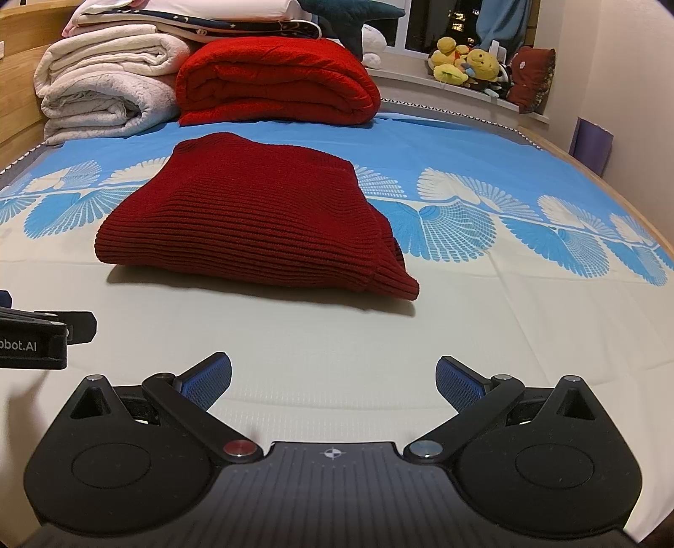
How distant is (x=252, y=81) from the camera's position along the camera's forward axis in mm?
657

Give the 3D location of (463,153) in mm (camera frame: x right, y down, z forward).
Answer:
(329, -337, 717)

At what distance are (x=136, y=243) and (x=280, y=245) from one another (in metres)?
0.15

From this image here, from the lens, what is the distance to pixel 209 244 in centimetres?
26.2

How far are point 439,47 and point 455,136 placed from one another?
0.73 metres

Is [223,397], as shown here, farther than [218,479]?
Yes

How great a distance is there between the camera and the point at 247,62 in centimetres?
61.7

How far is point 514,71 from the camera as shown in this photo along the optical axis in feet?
3.50

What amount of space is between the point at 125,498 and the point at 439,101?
56.34 inches

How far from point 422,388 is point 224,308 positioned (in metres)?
0.18

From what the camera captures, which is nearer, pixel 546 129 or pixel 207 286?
pixel 207 286

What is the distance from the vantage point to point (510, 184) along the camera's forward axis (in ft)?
1.97

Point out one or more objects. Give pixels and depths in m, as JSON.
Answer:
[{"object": "windowsill", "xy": [421, 80], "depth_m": 1.067}]

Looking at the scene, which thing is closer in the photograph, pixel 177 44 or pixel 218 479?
pixel 218 479

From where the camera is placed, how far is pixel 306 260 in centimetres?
26.5

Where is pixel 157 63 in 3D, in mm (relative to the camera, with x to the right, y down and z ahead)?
(-495, -614, 609)

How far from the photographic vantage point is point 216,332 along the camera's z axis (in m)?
0.25

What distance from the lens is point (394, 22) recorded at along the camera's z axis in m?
1.48
